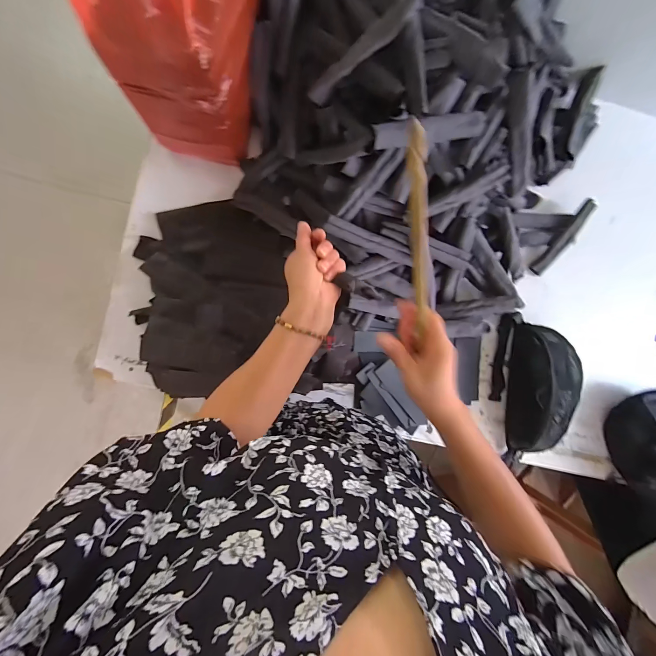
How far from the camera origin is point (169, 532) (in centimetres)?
21.2

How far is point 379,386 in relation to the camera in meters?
0.658

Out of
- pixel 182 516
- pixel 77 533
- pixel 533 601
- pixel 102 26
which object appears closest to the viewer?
pixel 77 533

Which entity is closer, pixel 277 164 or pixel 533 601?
pixel 533 601

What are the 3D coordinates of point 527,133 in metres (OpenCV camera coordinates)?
(0.347, -0.337, 0.525)

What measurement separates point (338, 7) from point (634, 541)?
1410 millimetres

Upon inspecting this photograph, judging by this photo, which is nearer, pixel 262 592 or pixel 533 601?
pixel 262 592

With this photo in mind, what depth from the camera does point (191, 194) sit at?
0.682m

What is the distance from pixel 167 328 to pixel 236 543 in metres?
0.479

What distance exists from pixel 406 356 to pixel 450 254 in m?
0.345

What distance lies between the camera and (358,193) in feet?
1.743

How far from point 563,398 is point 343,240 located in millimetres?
568

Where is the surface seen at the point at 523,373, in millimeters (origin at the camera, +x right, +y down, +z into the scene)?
(434, 101, 672)

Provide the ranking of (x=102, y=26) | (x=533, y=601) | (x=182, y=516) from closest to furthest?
(x=182, y=516), (x=533, y=601), (x=102, y=26)

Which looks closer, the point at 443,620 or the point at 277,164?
the point at 443,620

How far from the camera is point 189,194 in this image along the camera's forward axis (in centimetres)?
68.0

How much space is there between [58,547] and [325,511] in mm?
166

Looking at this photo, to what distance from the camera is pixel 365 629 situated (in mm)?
182

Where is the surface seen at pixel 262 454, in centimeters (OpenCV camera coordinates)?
(-6.2, 12.0, 28.7)

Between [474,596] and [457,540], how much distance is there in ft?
0.127

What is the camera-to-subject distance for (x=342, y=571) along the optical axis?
20.6cm

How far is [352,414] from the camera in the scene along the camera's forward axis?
47.9 centimetres

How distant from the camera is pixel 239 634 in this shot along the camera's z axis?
164 millimetres
